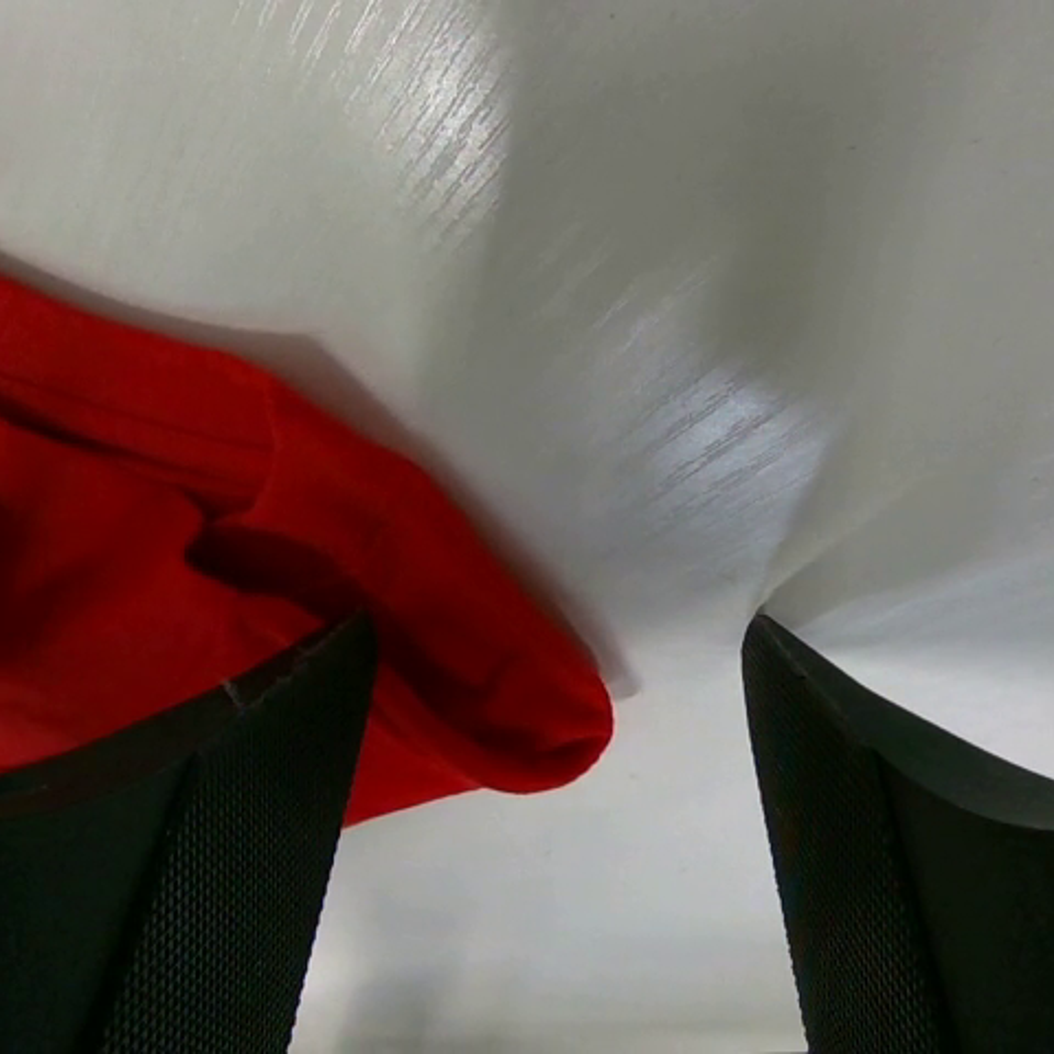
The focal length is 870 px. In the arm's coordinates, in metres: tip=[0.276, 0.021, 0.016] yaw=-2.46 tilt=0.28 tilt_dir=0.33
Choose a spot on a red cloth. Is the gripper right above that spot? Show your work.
Red cloth: at (115, 517)
Where the gripper would land: (568, 600)
Error right in the picture ≈ -0.085 m
Error up in the picture ≈ 0.007 m
Picture right, in the arm's axes = (cos(yaw), sin(yaw)) = (cos(-2.46), sin(-2.46)) = (-0.777, -0.630)
Picture up, in the arm's axes = (-sin(yaw), cos(yaw)) = (0.630, -0.777)
Move = error right * picture right + error up * picture up = -0.085 * (-0.777, -0.630) + 0.007 * (0.630, -0.777) = (0.070, 0.048) m
Target = tip + move = (0.276, 0.021) + (0.070, 0.048) = (0.346, 0.069) m
Length of the move = sqrt(0.070^2 + 0.048^2) = 0.085 m
Lined up (within 0.02 m)? 0.085 >= 0.02, so no
